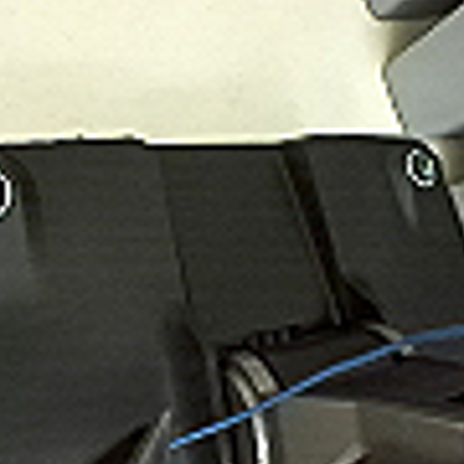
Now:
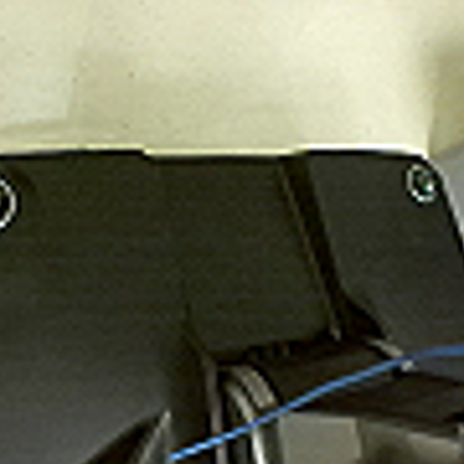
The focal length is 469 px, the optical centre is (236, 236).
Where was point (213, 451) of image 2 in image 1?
[216, 435]
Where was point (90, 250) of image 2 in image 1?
[88, 238]
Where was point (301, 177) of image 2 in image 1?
[301, 165]
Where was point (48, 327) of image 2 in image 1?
[48, 316]
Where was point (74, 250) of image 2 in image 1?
[72, 239]
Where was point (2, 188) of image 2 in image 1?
out of view
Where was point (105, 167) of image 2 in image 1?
[102, 155]
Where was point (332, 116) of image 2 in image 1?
[331, 102]
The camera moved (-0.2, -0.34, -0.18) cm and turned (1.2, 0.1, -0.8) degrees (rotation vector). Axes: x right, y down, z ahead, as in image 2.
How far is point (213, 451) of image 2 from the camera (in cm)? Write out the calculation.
Same point in image 1: (216, 435)
Lens distortion: small
Without the rotation = (216, 435) rotated by (-1.2, -0.1, 0.8) degrees = (212, 446)
Shift in y = 446 - 451 = -5 px, too small to triangulate
Depth by eye ~ 40.1 cm
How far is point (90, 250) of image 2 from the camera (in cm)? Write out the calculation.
Same point in image 1: (88, 238)
Lens distortion: small
Without the rotation = (88, 238) rotated by (-1.2, -0.1, 0.8) degrees = (87, 246)
Shift in y = 246 - 250 = -4 px, too small to triangulate
Depth by eye ~ 45.1 cm
